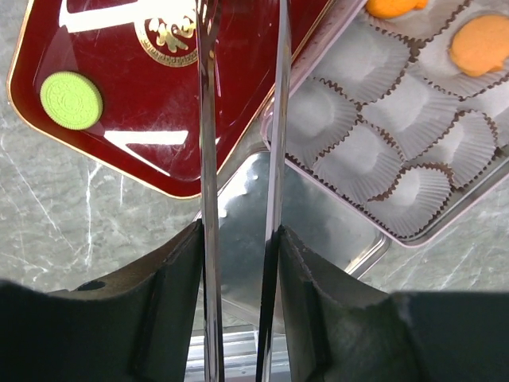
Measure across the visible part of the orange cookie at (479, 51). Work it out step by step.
Actual size: about 4.1 cm
Edge pixels: (479, 17), (479, 76)
Size in the image = 76 - 17 = 59 px
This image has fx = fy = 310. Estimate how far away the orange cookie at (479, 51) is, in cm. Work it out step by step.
Distance from the camera = focal length * actual size / size in the image = 310 * 4.1 / 59 = 21.5 cm
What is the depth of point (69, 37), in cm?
22.7
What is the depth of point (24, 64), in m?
0.223
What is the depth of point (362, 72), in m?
0.234
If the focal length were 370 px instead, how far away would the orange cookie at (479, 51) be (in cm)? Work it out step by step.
Distance from the camera = focal length * actual size / size in the image = 370 * 4.1 / 59 = 25.7 cm
